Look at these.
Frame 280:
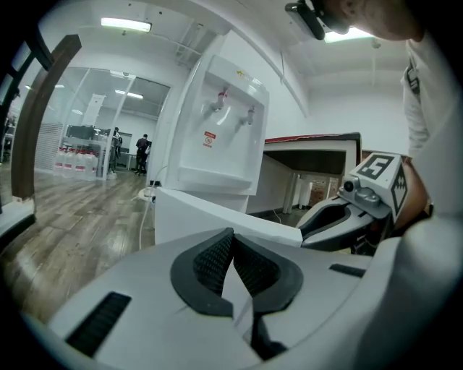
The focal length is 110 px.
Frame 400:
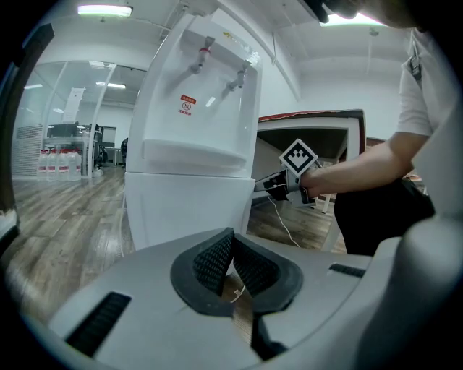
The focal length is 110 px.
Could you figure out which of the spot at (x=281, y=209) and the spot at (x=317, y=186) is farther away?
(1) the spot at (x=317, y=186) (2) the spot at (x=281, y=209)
2
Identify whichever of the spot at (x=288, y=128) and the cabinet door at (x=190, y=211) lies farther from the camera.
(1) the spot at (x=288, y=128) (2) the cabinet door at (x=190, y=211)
1
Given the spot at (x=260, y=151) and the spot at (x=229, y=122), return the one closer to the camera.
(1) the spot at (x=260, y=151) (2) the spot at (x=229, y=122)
2
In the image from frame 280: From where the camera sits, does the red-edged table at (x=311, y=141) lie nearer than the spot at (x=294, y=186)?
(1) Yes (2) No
1
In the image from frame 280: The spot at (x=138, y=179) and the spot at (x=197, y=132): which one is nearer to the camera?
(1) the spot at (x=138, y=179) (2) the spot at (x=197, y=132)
2
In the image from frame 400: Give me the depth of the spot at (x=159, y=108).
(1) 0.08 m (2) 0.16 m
2
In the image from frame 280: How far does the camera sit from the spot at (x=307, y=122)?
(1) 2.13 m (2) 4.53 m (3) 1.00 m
1
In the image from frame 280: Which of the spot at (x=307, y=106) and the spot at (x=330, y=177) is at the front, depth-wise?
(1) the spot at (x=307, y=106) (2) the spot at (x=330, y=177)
2
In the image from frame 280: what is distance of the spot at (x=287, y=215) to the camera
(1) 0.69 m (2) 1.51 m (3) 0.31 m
2
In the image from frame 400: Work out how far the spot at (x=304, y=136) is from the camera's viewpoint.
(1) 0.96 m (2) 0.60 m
2
